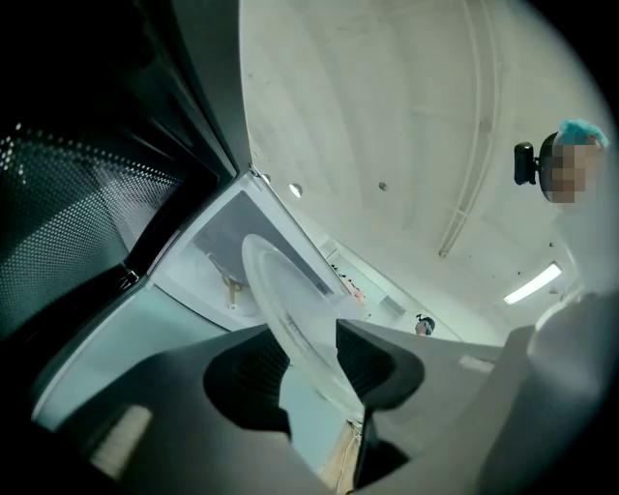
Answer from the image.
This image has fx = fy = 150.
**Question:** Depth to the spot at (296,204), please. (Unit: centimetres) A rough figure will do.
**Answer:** About 470 cm.

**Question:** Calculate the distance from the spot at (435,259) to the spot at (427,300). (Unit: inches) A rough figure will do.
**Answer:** Around 38 in.

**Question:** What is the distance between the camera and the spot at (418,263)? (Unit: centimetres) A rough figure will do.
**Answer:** About 284 cm from the camera.

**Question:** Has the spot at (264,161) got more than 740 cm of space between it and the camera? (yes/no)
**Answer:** No.

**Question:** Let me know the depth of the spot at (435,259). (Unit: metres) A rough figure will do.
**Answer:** It's about 2.71 m away.

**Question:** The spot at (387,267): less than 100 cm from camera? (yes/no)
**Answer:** No.

